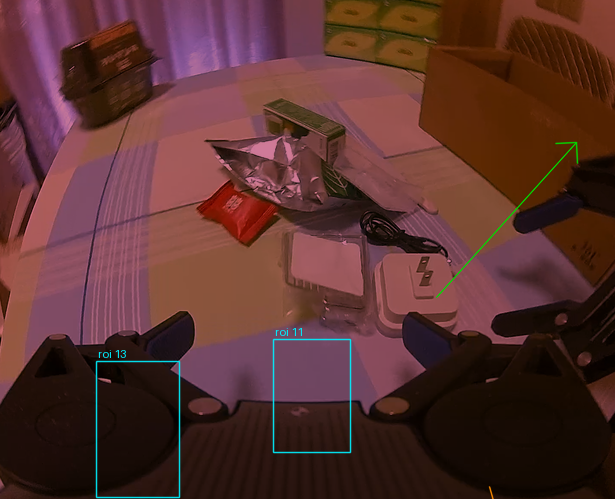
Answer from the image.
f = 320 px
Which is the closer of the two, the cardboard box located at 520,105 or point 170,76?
cardboard box located at 520,105

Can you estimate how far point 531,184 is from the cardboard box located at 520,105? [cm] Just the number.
8.7

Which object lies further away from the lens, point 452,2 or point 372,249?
point 452,2

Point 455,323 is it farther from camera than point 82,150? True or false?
false

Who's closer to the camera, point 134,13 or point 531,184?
point 531,184

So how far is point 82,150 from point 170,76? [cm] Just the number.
110.6

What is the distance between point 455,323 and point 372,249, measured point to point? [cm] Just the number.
10.0

